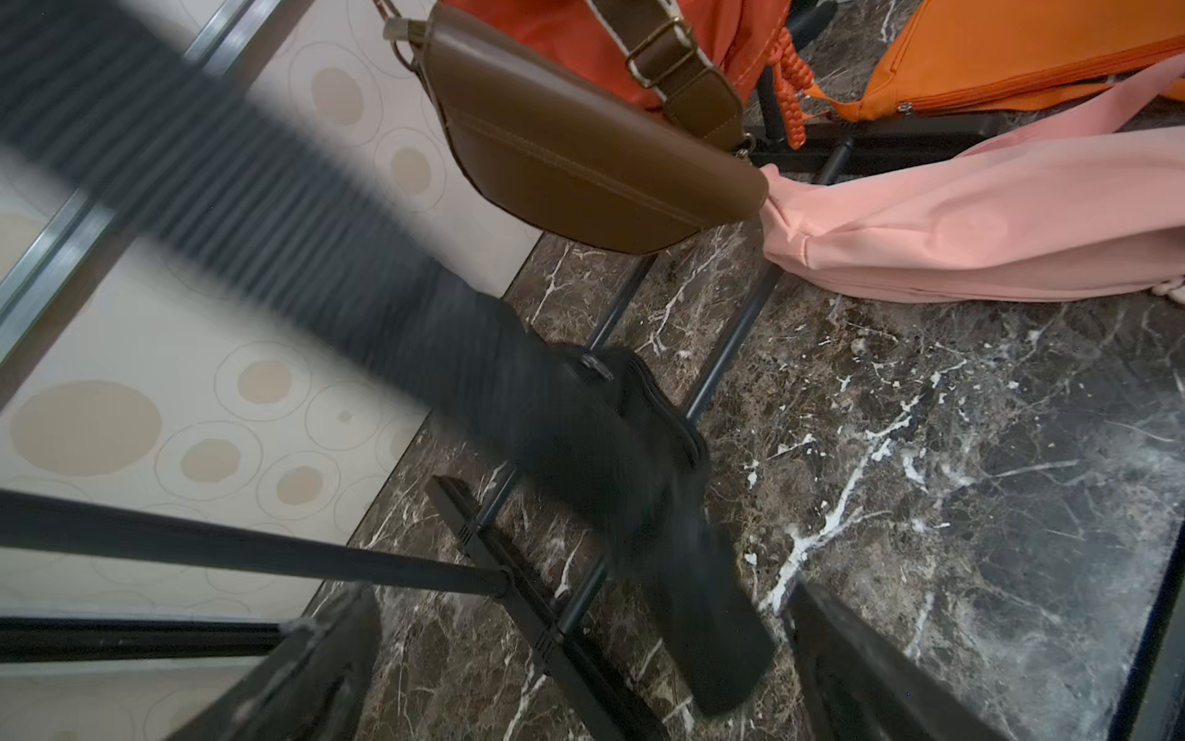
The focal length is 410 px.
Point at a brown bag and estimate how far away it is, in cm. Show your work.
Position in the image: (598, 173)
Edges: (519, 218), (590, 83)
Apparent span = sqrt((590 - 519)^2 + (218 - 83)^2) = 153 px
Actual span: about 9.9 cm
Distance from the camera = focal length * actual span / apparent span = 410 * 9.9 / 153 = 26.5 cm
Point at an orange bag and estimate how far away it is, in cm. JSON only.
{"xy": [1006, 55], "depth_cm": 37.2}
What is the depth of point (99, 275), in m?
0.42
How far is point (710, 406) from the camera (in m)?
0.42
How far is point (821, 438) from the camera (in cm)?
35.3
